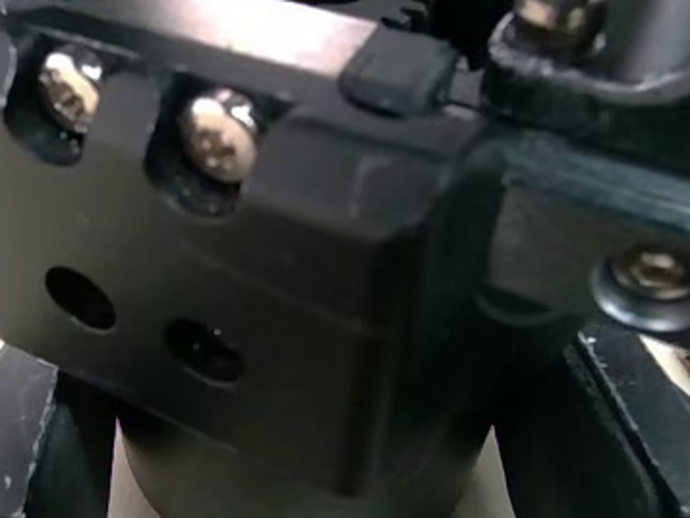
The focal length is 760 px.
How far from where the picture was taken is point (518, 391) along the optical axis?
0.257 ft

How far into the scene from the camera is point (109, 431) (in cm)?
7.6

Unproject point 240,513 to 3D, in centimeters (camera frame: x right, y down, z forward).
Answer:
(-1.0, 2.4, 7.3)

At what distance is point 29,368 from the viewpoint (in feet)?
0.220

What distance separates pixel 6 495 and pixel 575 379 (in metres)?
0.049

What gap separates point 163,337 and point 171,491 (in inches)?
1.35

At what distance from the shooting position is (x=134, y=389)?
0.054 m

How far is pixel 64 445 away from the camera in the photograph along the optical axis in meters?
0.063

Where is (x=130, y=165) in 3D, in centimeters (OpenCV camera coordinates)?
(-1.3, -0.6, 4.5)

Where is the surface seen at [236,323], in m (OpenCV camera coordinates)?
(-0.007, 0.004, 0.047)

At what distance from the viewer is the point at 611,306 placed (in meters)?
0.051

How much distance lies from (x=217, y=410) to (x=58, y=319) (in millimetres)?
14

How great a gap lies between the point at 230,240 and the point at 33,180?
0.015 metres

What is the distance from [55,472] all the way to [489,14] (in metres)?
0.053

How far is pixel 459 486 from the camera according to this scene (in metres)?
0.086

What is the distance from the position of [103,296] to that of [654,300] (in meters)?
0.037

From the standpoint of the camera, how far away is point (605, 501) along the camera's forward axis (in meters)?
0.066

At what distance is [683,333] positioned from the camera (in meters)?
0.050
